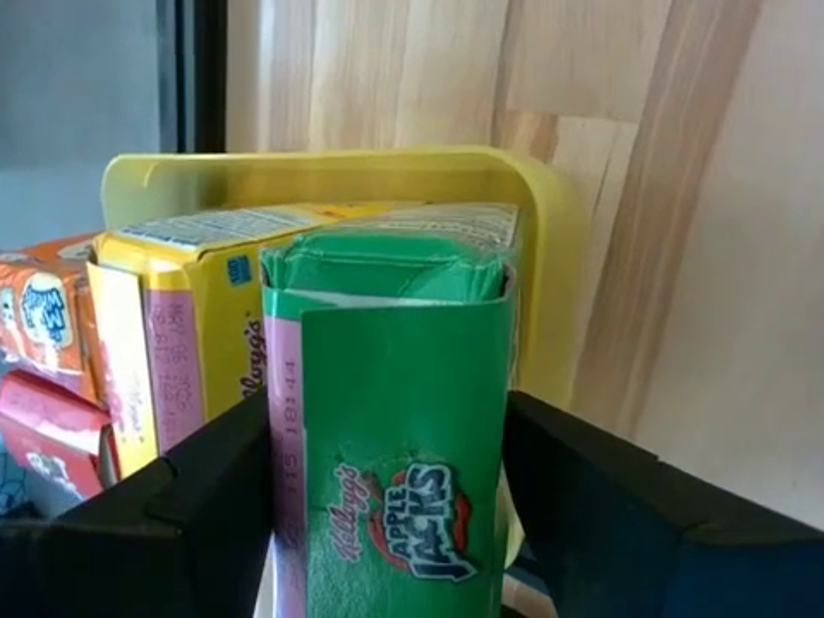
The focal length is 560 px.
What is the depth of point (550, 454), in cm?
8.5
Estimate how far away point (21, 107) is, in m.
1.970
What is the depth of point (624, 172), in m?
0.179
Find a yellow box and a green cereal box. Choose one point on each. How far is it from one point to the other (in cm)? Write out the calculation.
Yellow box: pixel (175, 272), depth ≈ 11.8 cm
Green cereal box: pixel (390, 294), depth ≈ 7.6 cm
Offset across the image ≈ 4.2 cm
Depth offset = 11.8 − 7.6 = 4.2 cm
Distance = √(offset across the image² + depth offset²) = √(4.2² + 4.2²) = 5.9 cm
